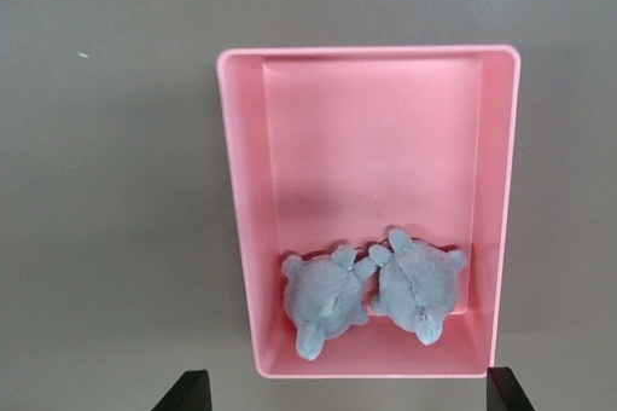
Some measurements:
Query: Should the gripper move down or up in the image to line up with the pink bin seen at (354, 143)?
Result: up
Query: Does the pale bluish plush toy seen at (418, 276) need moving right or left to be centred horizontally in the frame?
Result: left
Query: Using the pale bluish plush toy as the origin, is the pink bin seen at (354, 143) up or down along the image's vertical axis?
Result: up
